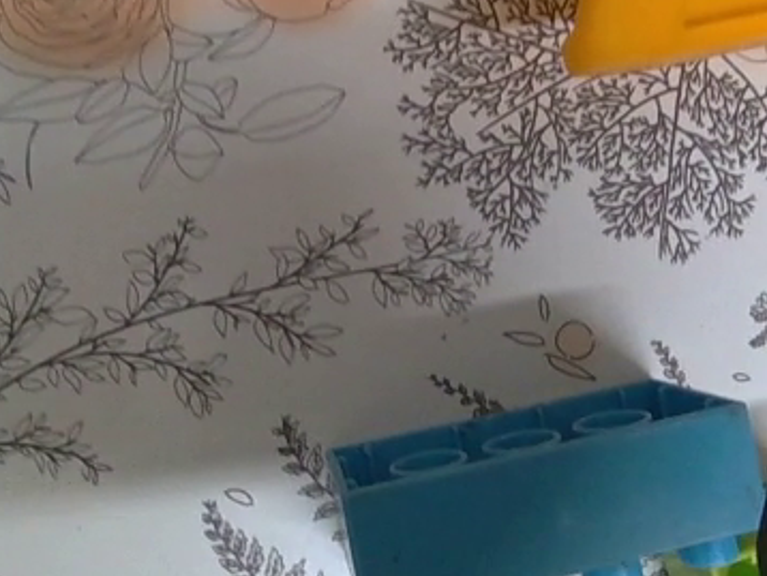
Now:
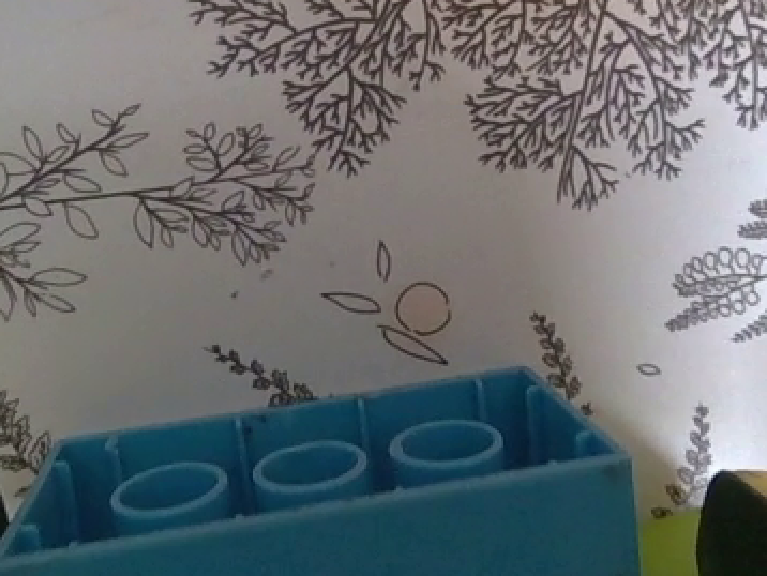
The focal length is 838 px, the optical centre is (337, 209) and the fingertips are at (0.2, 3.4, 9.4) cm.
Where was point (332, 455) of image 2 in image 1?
[534, 436]
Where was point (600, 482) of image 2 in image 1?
[727, 421]
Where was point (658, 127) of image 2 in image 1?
[724, 202]
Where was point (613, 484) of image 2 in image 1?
[736, 421]
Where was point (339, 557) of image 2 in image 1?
[566, 478]
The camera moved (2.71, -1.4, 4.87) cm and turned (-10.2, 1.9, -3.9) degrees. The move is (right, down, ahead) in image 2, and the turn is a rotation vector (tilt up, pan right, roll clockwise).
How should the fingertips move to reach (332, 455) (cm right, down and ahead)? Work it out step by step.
In image 1: (534, 436)
Lens distortion: small
With the camera's turn undone = (534, 436) rotated by (10.2, -1.9, 3.9) degrees = (489, 292)
Shift in y = 292 − 455 = -163 px
Pixels from centre = 292 − 209 = 83 px
Depth = (focal length × move down − pixels from centre × move ahead) ÷ shift = (838 × (-1.4) − 83 × 4.87) ÷ (-163) = (-1173.2 − 404.21) ÷ (-163) = -1577.41 ÷ (-163) = 9.7 cm
Right of the camera = (x − centre x) × depth ÷ focal length = (332 − 337) × 9.7 ÷ 838 = -0.1 cm
Down from the camera = (y − centre y) × depth ÷ focal length = (455 − 209) × 9.7 ÷ 838 = 2.8 cm
Offset = (right, down, depth) − fingertips = (-0.1, 2.8, 9.7) − (0.2, 3.4, 9.4) = (-0.3, -0.6, 0.3) cm
Between the fingers? yes
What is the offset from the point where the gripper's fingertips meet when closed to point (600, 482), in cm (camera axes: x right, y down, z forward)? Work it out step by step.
In image 1: (727, 421)
Lens distortion: small
With the camera's turn undone = (727, 421) rotated by (10.2, -1.9, 3.9) degrees = (673, 289)
Shift in y = 289 − 482 = -193 px
Pixels from centre = 289 − 209 = 80 px
Depth = (focal length × move down − pixels from centre × move ahead) ÷ shift = (838 × (-1.4) − 80 × 4.87) ÷ (-193) = (-1173.2 − 389.6) ÷ (-193) = -1562.8 ÷ (-193) = 8.1 cm
Right of the camera = (x − centre x) × depth ÷ focal length = (600 − 337) × 8.1 ÷ 838 = 2.5 cm
Down from the camera = (y − centre y) × depth ÷ focal length = (482 − 209) × 8.1 ÷ 838 = 2.6 cm
Offset = (right, down, depth) − fingertips = (2.5, 2.6, 8.1) − (0.2, 3.4, 9.4) = (2.3, -0.8, -1.3) cm
Between the fingers? maybe
